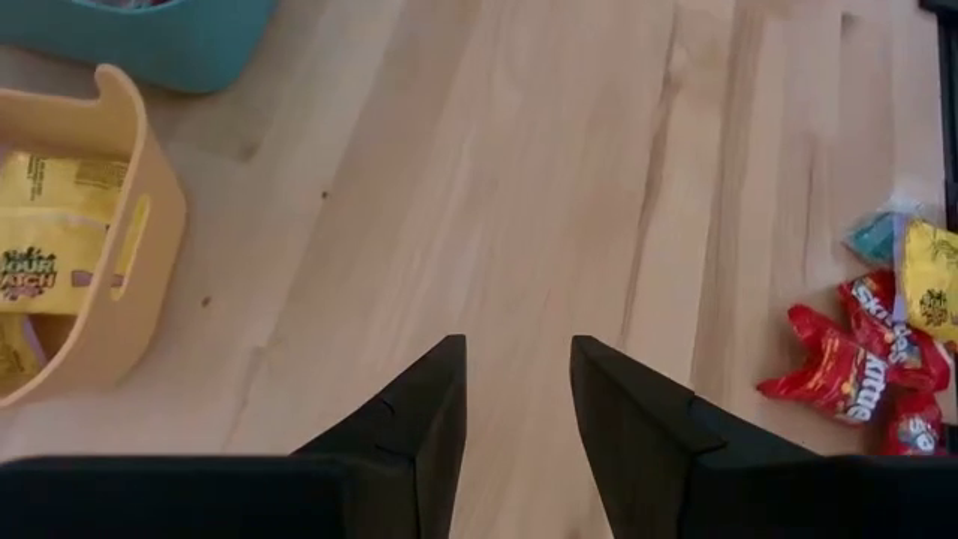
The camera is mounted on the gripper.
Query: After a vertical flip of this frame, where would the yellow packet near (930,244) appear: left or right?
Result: right
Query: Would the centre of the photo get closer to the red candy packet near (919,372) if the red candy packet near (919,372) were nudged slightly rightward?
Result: no
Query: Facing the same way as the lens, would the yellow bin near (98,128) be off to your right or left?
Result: left
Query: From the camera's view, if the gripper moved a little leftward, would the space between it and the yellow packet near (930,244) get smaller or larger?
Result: larger
